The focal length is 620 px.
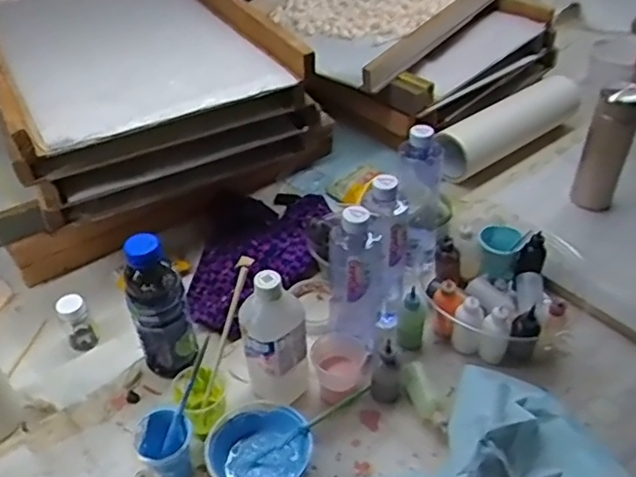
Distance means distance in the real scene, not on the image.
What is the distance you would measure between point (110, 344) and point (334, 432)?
0.345m

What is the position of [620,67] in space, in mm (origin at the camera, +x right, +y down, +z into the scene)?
(741, -420, 1524)

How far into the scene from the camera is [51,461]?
74.1cm

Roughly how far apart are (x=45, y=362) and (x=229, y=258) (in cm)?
30.0

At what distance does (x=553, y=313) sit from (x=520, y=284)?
0.119m

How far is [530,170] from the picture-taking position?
1.244 meters

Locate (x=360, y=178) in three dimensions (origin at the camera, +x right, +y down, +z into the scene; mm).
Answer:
(76, -108, 1122)

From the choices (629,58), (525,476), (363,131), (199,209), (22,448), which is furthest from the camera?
(629,58)

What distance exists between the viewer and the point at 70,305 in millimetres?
831

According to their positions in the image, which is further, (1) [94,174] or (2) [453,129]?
(2) [453,129]

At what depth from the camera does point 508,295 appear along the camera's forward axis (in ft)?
3.026

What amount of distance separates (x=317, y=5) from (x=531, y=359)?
891 millimetres

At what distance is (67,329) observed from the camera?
88.9 cm

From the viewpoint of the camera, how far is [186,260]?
39.67 inches

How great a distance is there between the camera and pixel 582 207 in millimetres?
1143

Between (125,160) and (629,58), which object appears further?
(629,58)

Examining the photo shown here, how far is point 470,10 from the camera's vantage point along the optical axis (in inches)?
55.98

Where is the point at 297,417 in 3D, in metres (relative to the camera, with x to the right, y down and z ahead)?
(-0.023, 0.208, 0.721)

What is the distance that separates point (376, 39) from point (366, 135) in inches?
7.87

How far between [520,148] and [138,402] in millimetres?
902

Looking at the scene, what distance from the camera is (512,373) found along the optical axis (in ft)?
2.643

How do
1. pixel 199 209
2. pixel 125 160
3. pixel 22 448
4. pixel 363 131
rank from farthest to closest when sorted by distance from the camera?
pixel 363 131 > pixel 199 209 > pixel 125 160 > pixel 22 448
